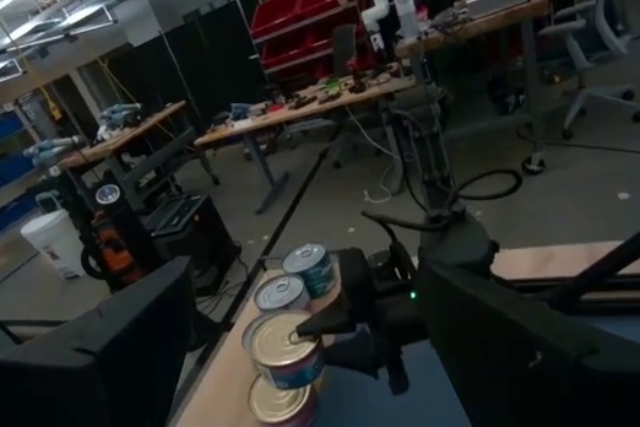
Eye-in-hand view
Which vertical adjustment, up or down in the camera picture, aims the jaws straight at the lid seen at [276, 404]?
In the picture, down.
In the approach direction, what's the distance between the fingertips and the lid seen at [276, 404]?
27.2 cm or so.
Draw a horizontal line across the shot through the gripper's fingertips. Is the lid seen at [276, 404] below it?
Yes.
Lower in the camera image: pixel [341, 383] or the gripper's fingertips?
Pixel [341, 383] is lower in the camera image.
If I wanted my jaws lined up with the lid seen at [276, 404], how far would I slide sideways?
Something like 0.9 cm to the left.
